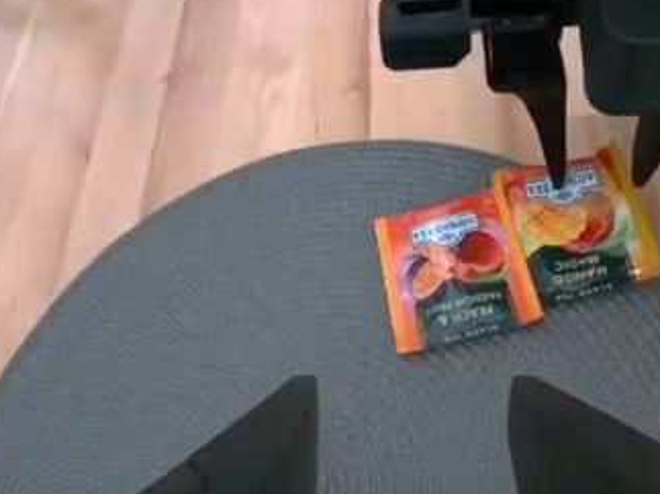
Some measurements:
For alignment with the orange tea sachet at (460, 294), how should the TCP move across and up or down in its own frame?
36 millimetres to the right; 52 millimetres down

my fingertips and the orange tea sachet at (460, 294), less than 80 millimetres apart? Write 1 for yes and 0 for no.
0

